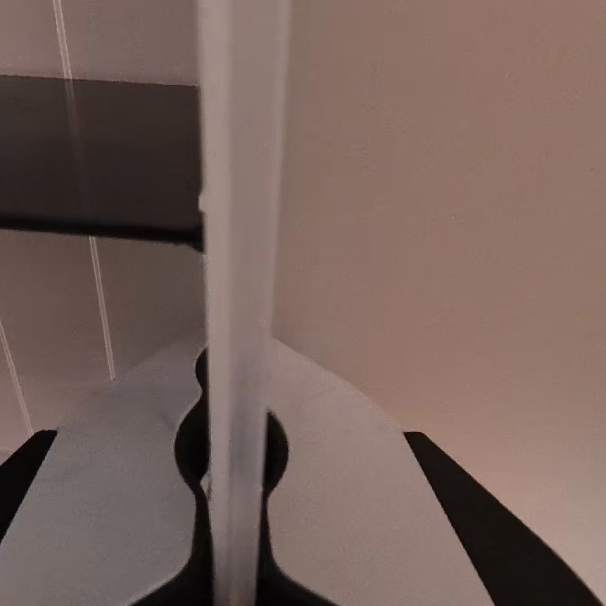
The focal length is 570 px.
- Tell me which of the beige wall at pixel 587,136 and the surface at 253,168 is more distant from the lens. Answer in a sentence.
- Of the beige wall at pixel 587,136 and the surface at 253,168, the more distant from the viewpoint is the beige wall at pixel 587,136.
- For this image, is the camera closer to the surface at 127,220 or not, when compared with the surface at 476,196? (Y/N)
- Y
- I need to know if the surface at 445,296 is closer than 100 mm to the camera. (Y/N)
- N
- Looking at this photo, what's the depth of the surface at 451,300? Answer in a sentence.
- The surface at 451,300 lies at roughly 162 mm from the camera.
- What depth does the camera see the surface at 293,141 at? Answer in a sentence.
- In this image, the depth of the surface at 293,141 is roughly 141 mm.
